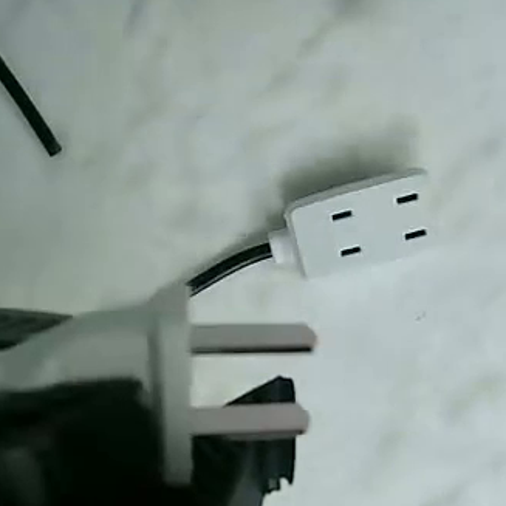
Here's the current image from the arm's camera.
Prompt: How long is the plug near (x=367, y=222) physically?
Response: Estimated 5.4 cm.

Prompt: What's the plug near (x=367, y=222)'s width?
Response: Roughly 2.8 cm.

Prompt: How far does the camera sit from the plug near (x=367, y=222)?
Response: Maybe 23.4 cm.

